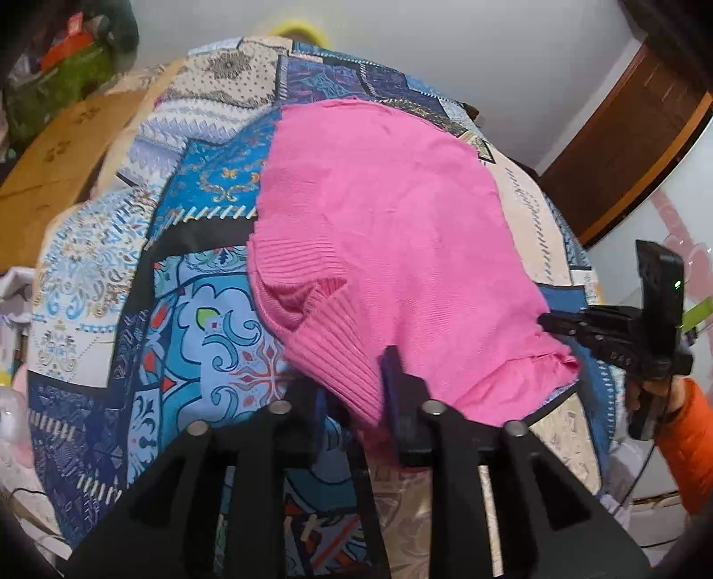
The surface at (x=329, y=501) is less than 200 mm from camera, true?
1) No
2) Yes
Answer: 2)
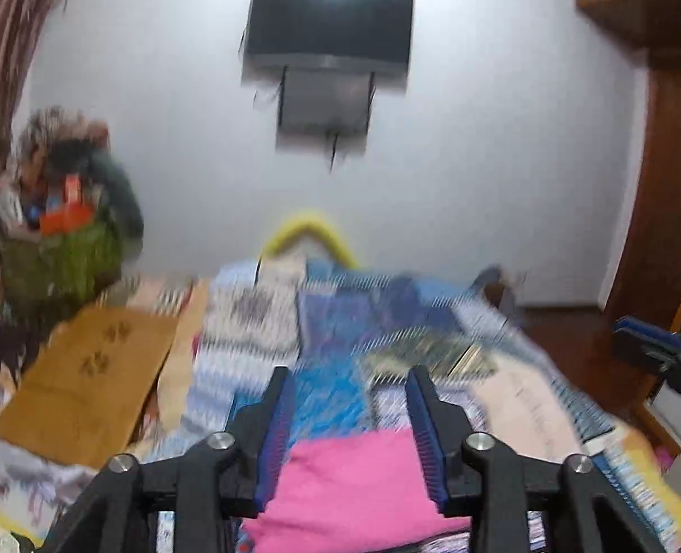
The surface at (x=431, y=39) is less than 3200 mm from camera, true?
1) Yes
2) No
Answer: 1)
